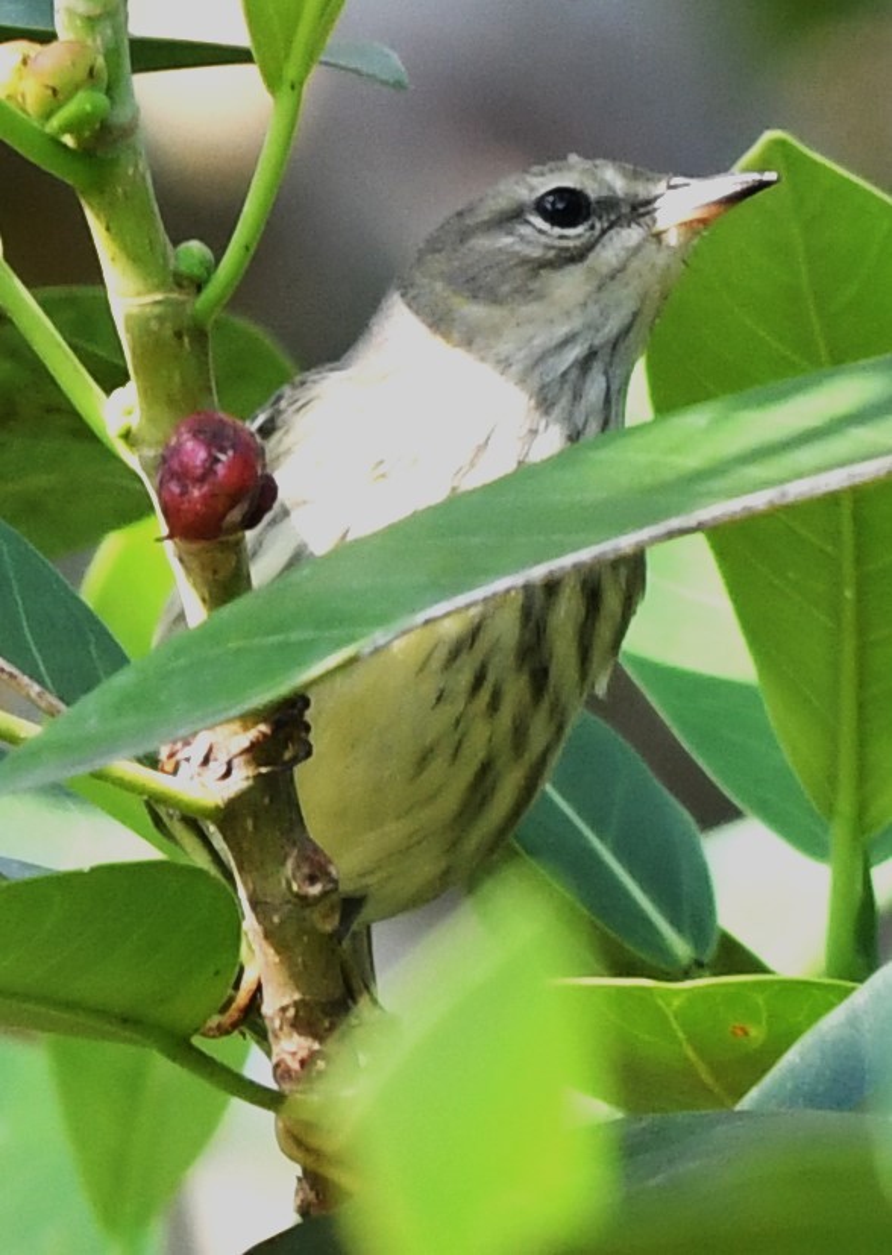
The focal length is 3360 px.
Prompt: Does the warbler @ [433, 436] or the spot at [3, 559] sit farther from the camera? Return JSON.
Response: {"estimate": "warbler @ [433, 436]"}

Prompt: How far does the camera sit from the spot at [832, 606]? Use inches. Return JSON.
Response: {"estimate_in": 10.5}

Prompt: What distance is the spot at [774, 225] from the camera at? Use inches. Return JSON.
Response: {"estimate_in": 10.4}

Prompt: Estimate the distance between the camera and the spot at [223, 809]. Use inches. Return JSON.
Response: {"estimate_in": 8.6}

